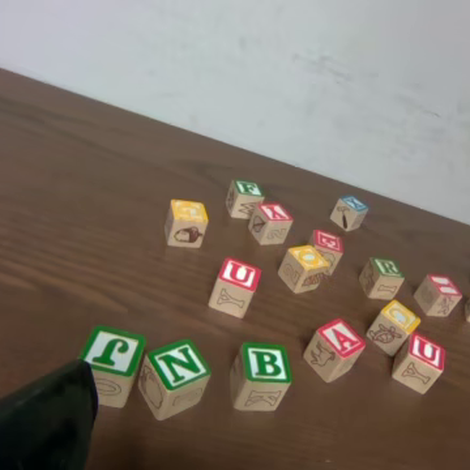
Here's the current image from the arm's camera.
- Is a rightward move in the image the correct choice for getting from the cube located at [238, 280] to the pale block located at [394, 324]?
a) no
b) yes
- b
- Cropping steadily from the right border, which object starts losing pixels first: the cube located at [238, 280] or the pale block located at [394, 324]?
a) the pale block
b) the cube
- a
